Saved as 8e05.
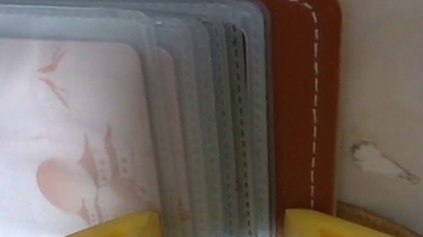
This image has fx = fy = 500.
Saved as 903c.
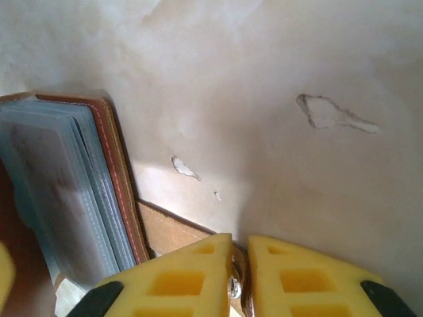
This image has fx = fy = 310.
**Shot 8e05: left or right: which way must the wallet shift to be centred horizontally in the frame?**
left

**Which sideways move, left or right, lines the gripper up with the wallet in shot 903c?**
left

